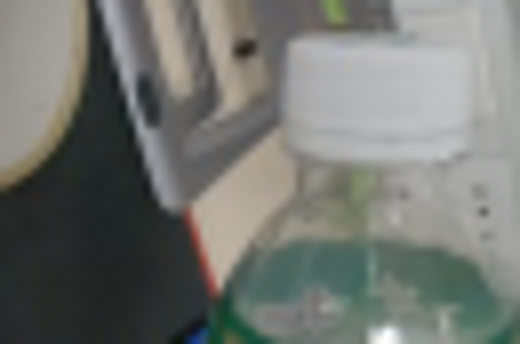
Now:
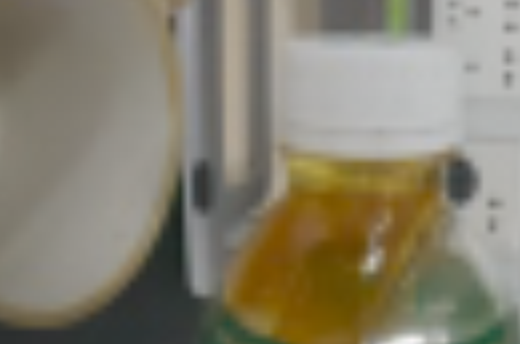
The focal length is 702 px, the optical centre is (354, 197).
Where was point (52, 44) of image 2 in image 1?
out of view
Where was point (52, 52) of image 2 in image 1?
out of view
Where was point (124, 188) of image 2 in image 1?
[41, 65]
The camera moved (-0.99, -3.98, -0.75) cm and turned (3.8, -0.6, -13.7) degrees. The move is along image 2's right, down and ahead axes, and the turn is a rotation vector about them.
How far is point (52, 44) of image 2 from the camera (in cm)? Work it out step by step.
Match in image 1: out of view, so can't triangulate
Estimated depth ≈ 18.1 cm
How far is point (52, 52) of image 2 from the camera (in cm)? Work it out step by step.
Match in image 1: out of view, so can't triangulate
Estimated depth ≈ 18.4 cm
